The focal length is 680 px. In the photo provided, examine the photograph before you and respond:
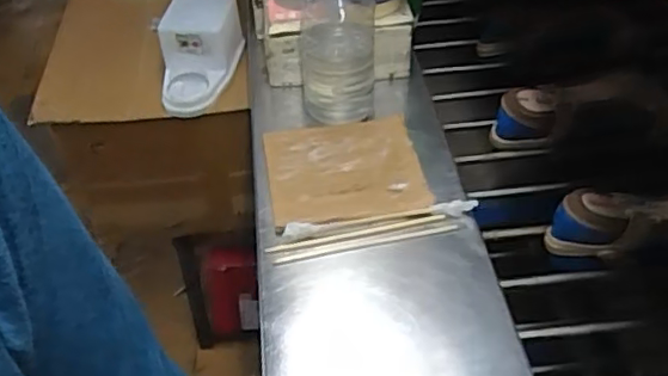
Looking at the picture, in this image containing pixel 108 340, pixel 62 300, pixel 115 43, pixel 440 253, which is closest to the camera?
pixel 62 300

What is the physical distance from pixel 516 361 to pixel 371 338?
0.441ft

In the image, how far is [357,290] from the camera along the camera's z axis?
688mm

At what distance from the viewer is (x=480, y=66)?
1.044 metres

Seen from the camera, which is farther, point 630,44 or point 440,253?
point 630,44

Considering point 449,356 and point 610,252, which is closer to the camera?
point 449,356

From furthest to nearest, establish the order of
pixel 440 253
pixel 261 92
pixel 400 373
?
pixel 261 92 → pixel 440 253 → pixel 400 373

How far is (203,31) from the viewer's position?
1.008 metres

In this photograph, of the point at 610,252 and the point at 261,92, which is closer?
the point at 610,252

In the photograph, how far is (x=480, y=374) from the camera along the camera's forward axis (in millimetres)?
629

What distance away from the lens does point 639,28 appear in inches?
39.47

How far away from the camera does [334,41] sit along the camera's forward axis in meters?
0.798

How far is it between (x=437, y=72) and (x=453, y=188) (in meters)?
0.309

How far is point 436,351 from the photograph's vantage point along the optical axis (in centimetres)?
64.3

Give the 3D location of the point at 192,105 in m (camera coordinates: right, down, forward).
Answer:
(-0.212, -0.125, 1.012)

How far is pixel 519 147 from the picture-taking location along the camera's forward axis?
2.901 feet

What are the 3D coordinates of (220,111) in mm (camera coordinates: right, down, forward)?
(-172, -117, 1024)

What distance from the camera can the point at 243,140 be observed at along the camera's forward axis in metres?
1.066

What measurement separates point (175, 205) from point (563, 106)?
657mm

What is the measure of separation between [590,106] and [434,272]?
347mm

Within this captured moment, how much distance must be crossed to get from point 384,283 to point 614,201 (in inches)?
10.71

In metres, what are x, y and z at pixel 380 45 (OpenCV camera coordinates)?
(0.063, -0.193, 0.903)

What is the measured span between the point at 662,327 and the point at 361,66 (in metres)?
0.559
